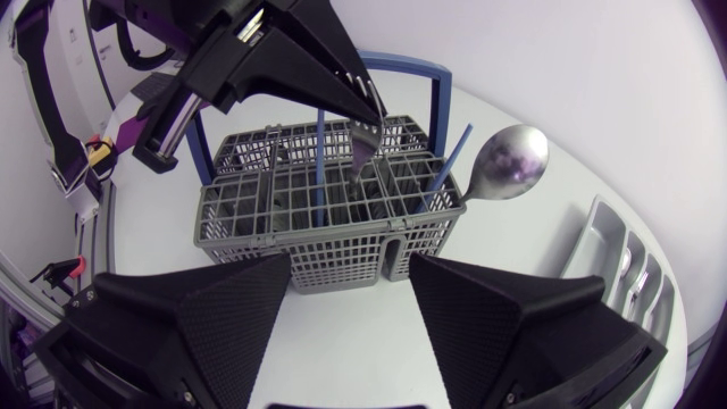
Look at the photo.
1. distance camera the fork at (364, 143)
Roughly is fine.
The depth is 6 inches.
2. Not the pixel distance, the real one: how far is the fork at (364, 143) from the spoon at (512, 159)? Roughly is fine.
It comes to 4 inches.
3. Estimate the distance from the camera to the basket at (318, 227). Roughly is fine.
About 7 inches.
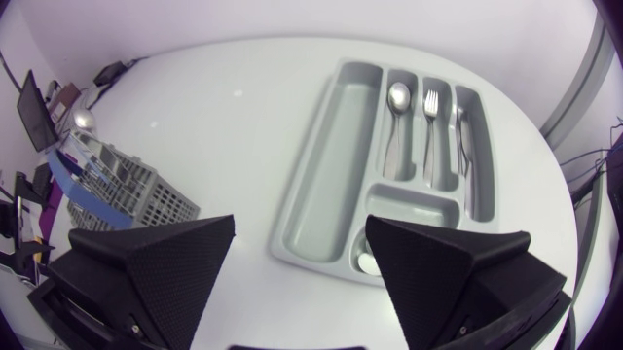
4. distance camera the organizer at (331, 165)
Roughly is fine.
The depth is 13 inches.
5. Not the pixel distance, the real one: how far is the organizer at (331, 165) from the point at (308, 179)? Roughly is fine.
It comes to 2 inches.
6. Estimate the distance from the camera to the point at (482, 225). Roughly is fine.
About 8 inches.
